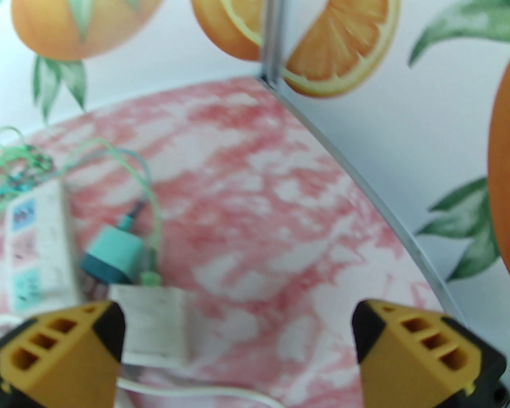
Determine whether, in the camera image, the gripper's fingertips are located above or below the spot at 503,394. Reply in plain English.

The gripper's fingertips appear above the spot at 503,394 in the camera image.

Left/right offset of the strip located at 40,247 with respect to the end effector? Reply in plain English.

Roughly 6.8 inches to the left for the strip located at 40,247.

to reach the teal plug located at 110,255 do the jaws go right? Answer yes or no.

no

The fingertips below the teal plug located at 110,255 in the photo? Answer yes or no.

Yes.

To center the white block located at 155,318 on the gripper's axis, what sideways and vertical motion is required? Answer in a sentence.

To center the white block located at 155,318 on the tool axis, the gripper moves 2.2 inches to the left and 2.2 inches down.

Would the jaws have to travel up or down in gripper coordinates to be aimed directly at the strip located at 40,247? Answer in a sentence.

To aim directly at the strip located at 40,247, the end effector must shift, in its own frame, down.

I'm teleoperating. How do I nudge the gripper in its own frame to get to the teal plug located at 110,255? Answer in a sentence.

The hand-frame displacement from the fingertips to the teal plug located at 110,255 is 3.9 inches to the left, 1.6 inches down and 3.2 inches forward.

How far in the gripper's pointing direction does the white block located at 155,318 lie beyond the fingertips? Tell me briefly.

1.6 inches from the fingertips.

